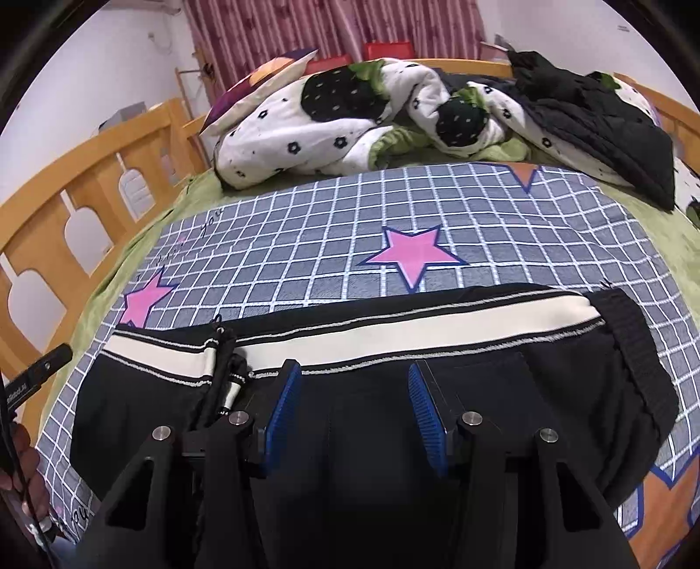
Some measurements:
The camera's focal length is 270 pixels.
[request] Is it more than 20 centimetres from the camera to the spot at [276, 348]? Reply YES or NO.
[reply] YES.
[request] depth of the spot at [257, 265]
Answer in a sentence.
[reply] In camera coordinates, the spot at [257, 265] has a depth of 37.0 centimetres.
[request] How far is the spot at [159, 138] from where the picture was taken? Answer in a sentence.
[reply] Along the camera's viewing axis, the spot at [159, 138] is 66.7 centimetres out.
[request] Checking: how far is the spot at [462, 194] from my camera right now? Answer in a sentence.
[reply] In camera coordinates, the spot at [462, 194] has a depth of 38.8 centimetres.
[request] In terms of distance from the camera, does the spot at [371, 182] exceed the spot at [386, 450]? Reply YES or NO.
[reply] YES.
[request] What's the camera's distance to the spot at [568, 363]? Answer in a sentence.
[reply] Seen from the camera, the spot at [568, 363] lies at a depth of 15.3 centimetres.
